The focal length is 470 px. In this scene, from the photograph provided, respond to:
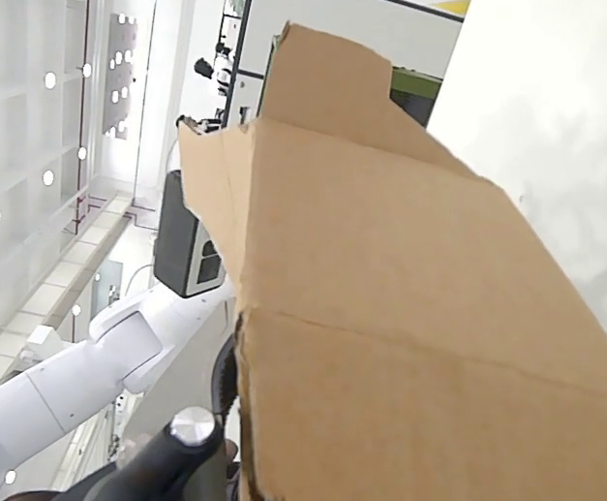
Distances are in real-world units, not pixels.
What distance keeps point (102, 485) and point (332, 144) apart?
9.4 cm

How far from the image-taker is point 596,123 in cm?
29.8

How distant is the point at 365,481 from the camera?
0.061 metres

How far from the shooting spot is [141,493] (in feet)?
0.225

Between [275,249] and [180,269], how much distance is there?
173 millimetres

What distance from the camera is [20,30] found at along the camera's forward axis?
213.74 inches

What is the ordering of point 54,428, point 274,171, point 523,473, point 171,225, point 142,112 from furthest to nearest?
point 142,112, point 54,428, point 171,225, point 274,171, point 523,473

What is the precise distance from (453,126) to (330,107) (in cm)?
39.8

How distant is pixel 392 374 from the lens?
73 mm

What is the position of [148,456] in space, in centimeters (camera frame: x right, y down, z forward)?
(-2.7, 3.6, 7.5)

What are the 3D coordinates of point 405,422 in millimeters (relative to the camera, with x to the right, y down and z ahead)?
(15, 26, 68)

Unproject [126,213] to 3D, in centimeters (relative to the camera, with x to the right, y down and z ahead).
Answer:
(-264.4, -53.3, 667.4)

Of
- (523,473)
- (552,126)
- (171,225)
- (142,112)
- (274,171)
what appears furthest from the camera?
(142,112)

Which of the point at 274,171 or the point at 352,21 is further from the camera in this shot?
the point at 352,21

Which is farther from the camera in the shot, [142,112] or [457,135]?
[142,112]

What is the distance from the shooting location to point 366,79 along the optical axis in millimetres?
133

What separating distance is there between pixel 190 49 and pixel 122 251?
115.17 inches

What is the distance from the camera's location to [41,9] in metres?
5.731

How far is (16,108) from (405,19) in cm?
588.9

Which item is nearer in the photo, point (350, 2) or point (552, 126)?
point (552, 126)

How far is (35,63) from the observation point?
5812mm

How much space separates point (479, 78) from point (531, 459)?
0.448m

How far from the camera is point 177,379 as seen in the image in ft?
0.315
